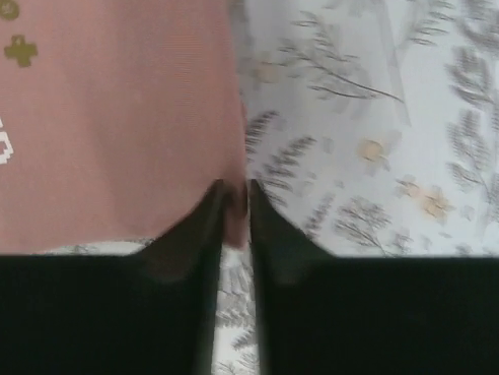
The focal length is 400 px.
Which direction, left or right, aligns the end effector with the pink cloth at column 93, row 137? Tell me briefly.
Left, as far as I can tell.

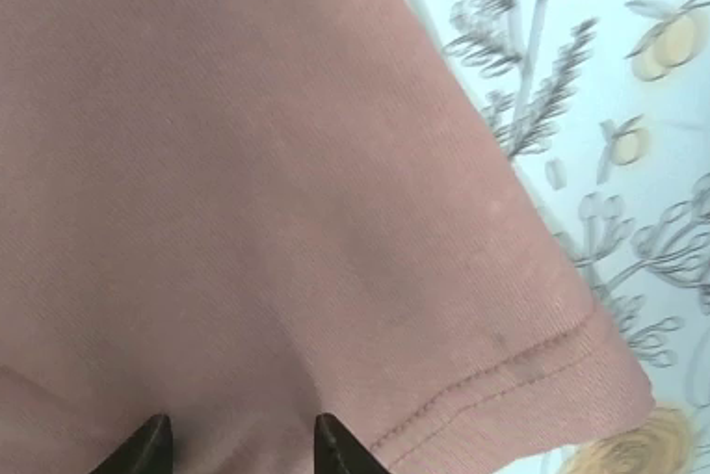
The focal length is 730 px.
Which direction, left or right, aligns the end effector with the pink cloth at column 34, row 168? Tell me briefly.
Left, as far as I can tell.

